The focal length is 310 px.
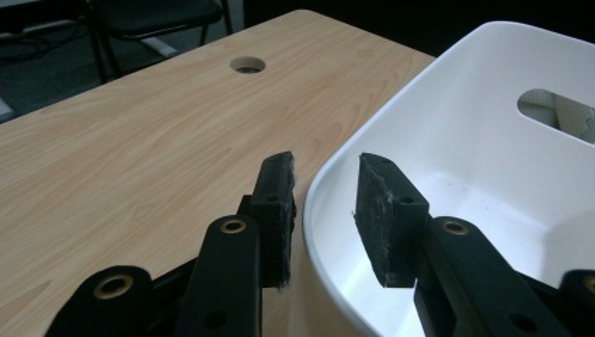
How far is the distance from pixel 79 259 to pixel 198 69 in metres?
0.28

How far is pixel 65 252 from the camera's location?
0.723 feet

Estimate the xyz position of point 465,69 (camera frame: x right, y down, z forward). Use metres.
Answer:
(0.132, -0.079, 0.239)

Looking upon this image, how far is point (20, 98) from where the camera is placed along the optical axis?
1.22 m

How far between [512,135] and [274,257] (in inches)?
10.29

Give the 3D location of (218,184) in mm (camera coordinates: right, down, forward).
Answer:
(-72, 14, 278)

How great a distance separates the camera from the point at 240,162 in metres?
0.30

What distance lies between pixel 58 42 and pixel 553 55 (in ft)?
6.58

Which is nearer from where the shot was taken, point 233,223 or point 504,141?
point 233,223

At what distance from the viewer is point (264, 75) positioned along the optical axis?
0.41m

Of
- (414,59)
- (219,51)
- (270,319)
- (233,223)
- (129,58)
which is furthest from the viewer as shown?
(129,58)

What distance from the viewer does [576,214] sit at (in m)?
0.24

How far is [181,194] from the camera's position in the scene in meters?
0.27

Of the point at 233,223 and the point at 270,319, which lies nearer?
the point at 233,223

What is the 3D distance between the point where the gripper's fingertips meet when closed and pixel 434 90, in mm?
156

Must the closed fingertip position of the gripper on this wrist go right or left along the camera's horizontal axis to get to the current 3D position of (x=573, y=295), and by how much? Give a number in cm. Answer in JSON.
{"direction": "right", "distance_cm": 4.0}

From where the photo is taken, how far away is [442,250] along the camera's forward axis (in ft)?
0.20

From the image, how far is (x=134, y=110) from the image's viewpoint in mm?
339

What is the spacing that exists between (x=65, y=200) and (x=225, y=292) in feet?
0.88

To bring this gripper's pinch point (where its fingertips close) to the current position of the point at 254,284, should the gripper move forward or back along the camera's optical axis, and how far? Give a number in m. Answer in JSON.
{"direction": "back", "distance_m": 0.060}

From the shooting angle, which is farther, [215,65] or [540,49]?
[215,65]

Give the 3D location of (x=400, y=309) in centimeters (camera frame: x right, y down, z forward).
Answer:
(6.8, 9.3, 20.0)

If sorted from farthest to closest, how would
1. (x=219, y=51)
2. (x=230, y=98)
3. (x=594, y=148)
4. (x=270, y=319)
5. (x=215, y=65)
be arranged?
(x=219, y=51)
(x=215, y=65)
(x=230, y=98)
(x=594, y=148)
(x=270, y=319)

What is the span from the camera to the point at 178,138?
0.31m

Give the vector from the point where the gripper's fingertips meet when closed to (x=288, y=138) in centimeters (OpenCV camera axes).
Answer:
(-2.0, -4.1, 21.7)

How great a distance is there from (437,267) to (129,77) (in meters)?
0.42

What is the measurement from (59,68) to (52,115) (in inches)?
56.06
